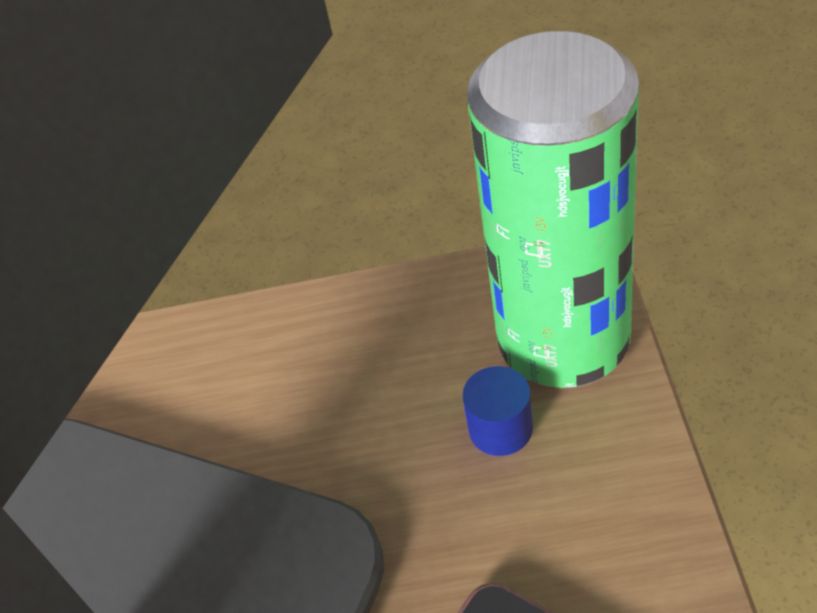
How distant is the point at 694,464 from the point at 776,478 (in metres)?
1.073

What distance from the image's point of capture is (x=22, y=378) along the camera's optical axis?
296mm

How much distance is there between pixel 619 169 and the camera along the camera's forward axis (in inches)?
13.10

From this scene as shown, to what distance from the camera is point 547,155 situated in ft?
1.043

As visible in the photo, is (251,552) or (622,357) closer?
(251,552)

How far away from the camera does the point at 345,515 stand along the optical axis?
0.381 metres

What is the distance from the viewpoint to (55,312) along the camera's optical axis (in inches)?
11.95

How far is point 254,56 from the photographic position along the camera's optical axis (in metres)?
0.373

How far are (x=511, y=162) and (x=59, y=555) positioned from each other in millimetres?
217

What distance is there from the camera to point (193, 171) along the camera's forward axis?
0.353m

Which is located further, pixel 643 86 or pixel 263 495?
pixel 643 86

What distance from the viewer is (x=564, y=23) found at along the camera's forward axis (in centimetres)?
205.6

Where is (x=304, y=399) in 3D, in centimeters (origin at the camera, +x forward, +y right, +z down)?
(42.9, -4.2, 3.8)

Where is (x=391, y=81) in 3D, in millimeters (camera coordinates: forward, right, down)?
(2017, -33, -428)

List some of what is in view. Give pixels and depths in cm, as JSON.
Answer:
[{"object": "cylinder", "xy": [498, 410], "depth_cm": 38.4}]

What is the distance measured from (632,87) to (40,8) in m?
0.171

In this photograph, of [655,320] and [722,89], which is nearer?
[655,320]

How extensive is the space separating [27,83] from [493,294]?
18.7cm
